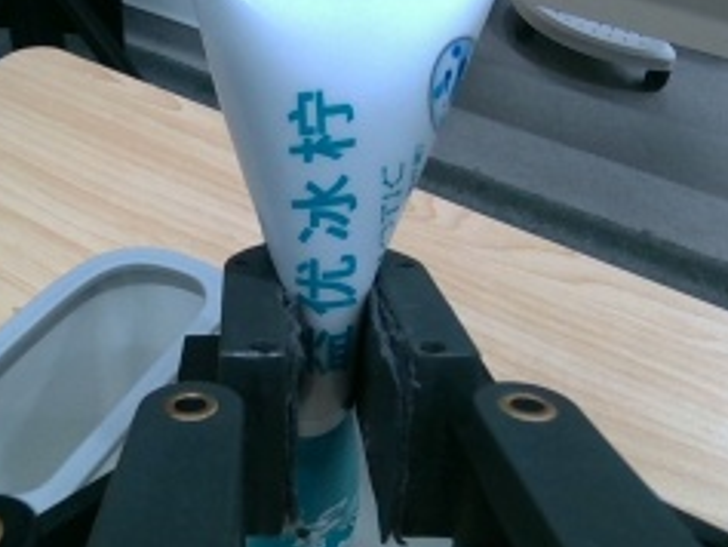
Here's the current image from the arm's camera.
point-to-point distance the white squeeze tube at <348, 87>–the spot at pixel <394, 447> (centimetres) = 4
